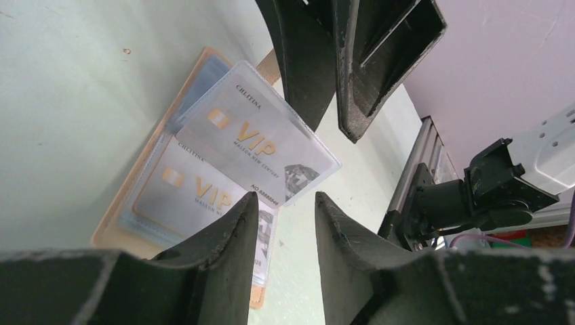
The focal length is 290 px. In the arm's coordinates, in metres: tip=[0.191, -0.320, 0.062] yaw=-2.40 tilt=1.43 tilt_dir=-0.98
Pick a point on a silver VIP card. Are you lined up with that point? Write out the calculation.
Silver VIP card: at (233, 132)
Going straight down, the gripper lands at: (221, 220)
Gap right in the picture ≈ -0.020 m, after correcting for the viewing angle (in raw pixels, the point is right of the landing spot)
Gap up in the picture ≈ 0.042 m
Picture right, in the arm's axes = (cos(yaw), sin(yaw)) = (cos(-2.40), sin(-2.40)) = (-0.737, -0.675)
Picture up, in the arm's axes = (-sin(yaw), cos(yaw)) = (0.675, -0.737)
Move = gap right × picture right + gap up × picture up = -0.020 × (-0.737, -0.675) + 0.042 × (0.675, -0.737) = (0.043, -0.017) m
Goal = tip + move = (0.191, -0.320) + (0.043, -0.017) = (0.234, -0.337) m
Distance to move = √(0.043² + (-0.017)²) = 0.046 m
Lined up (within 0.02 m)? 0.046 ≥ 0.02, so no
